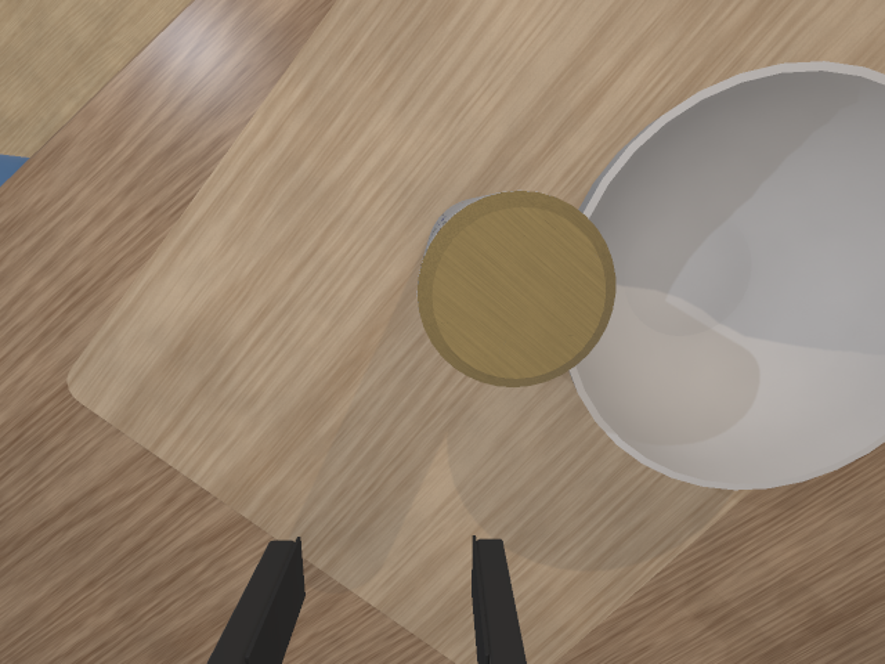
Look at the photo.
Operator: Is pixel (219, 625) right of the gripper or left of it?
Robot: Left.
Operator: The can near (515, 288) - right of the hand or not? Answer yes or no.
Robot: Yes.
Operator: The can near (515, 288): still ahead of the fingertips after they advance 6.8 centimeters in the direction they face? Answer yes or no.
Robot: No.
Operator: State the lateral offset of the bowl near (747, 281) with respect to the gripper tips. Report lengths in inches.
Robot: 7 inches to the right.
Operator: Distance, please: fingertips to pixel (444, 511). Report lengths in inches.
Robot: About 8 inches.
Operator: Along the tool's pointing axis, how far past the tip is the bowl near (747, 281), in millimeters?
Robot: About 176 millimeters.
